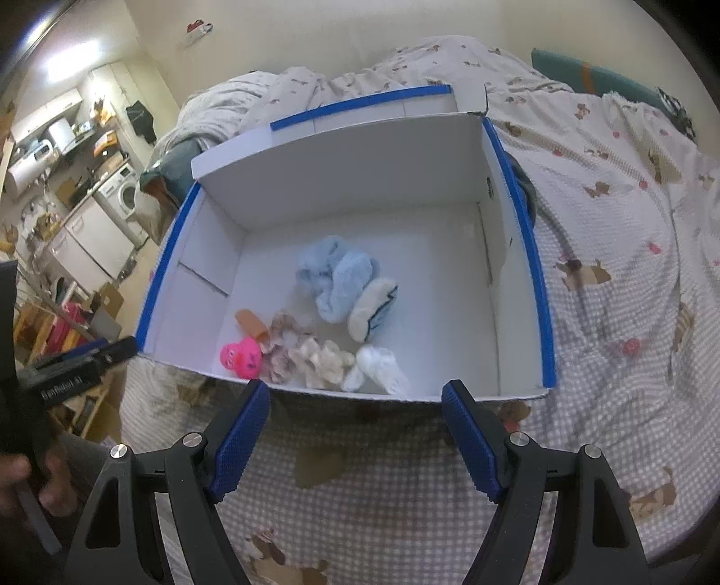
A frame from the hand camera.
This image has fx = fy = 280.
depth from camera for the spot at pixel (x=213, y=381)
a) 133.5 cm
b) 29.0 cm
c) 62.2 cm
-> b) 29.0 cm
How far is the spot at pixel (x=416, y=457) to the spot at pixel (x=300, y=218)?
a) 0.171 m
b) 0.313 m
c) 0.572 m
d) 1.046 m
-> b) 0.313 m
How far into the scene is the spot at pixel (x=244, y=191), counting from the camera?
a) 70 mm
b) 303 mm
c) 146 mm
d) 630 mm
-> b) 303 mm
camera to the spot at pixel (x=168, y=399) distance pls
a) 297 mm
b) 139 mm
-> a) 297 mm
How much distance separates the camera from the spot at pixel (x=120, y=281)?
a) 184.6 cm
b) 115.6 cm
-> a) 184.6 cm
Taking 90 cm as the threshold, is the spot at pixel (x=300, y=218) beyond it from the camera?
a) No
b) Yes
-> a) No
